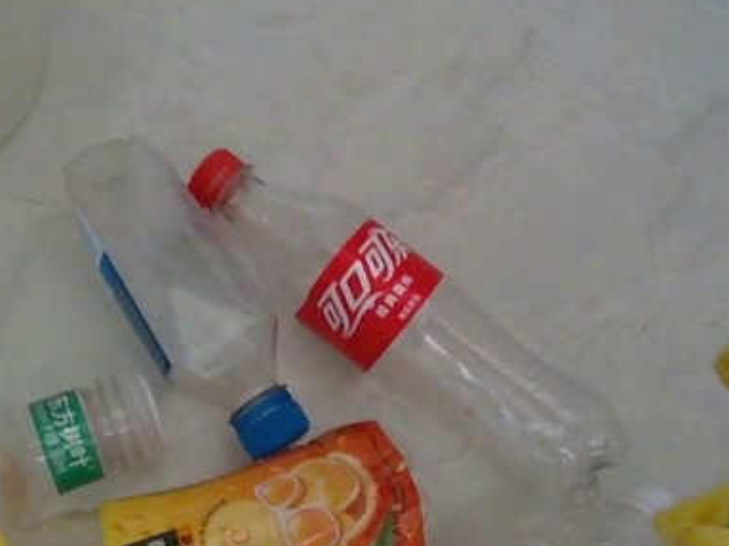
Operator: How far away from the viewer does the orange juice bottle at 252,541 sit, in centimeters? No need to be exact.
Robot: 28cm.
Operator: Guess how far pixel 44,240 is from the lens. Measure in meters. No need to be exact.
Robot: 0.37m.
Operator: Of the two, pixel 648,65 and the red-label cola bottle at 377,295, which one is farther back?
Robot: Pixel 648,65.
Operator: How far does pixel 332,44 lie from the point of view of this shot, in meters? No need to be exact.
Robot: 0.48m.
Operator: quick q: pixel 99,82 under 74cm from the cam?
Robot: Yep.
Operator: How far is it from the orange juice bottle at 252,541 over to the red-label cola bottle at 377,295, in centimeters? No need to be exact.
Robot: 12cm.
